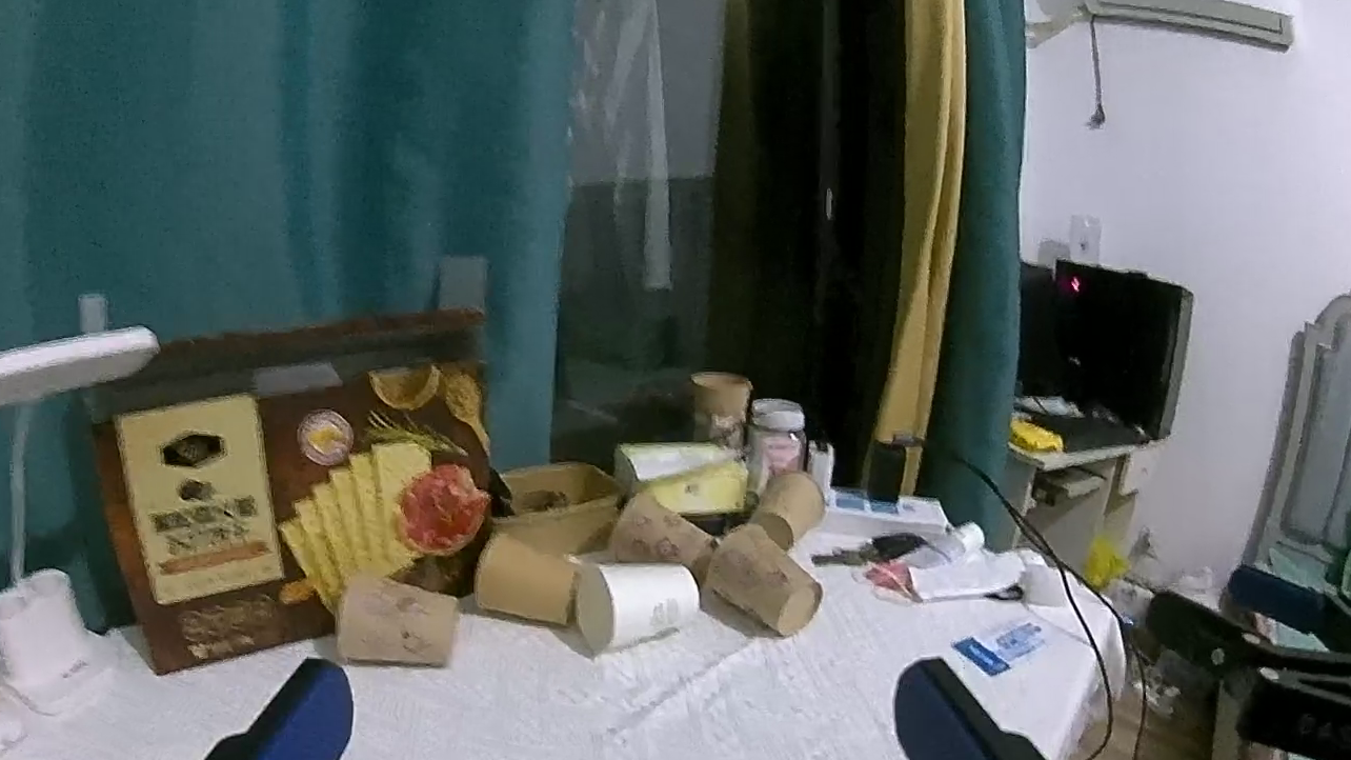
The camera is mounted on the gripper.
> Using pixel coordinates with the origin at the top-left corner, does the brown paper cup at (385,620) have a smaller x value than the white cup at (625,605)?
Yes
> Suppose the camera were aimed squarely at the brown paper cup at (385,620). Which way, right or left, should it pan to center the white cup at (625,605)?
Right
